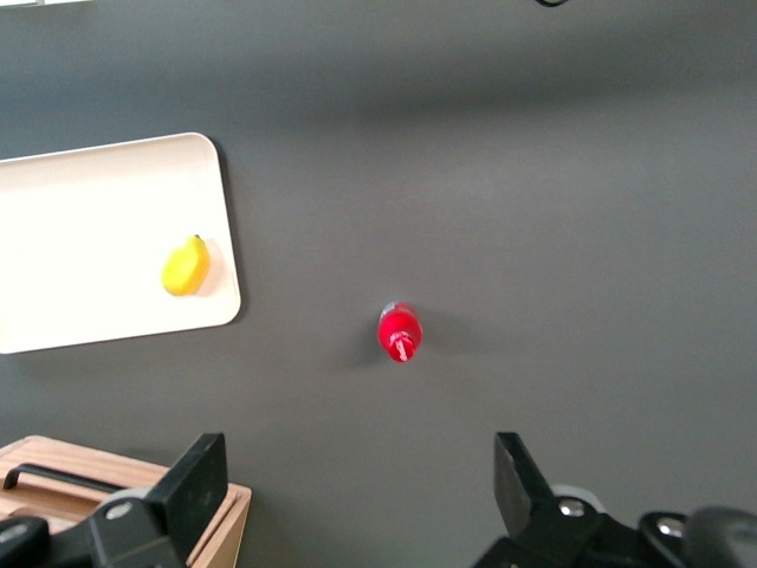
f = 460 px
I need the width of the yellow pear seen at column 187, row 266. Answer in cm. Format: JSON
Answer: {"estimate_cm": 5.2}
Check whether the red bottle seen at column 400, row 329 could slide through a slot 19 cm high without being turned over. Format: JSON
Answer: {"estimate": true}
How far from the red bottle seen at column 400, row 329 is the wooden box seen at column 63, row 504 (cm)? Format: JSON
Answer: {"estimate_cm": 44.6}
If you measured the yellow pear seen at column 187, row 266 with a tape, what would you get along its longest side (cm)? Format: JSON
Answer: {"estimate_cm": 8.0}
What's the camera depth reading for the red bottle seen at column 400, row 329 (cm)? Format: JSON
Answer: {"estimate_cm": 53.9}
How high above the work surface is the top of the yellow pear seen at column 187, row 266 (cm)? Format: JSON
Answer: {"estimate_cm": 4.5}
